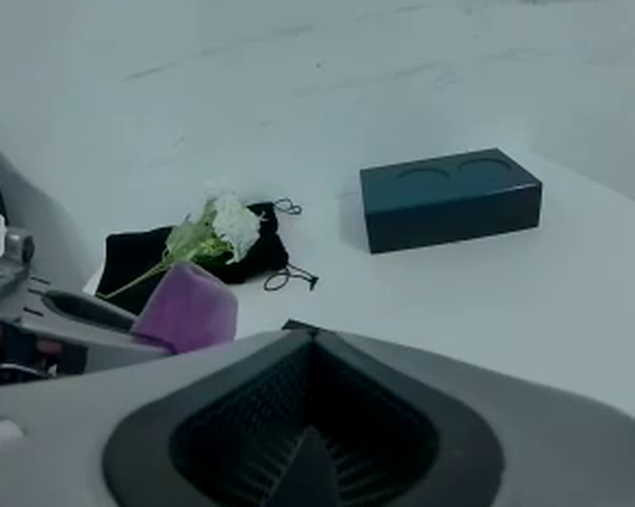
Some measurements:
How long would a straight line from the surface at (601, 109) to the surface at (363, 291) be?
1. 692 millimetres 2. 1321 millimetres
1
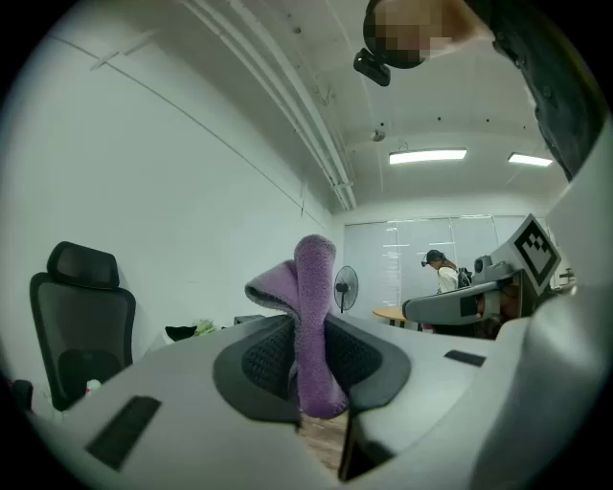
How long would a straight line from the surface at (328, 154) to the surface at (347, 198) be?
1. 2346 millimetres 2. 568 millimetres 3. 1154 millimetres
3
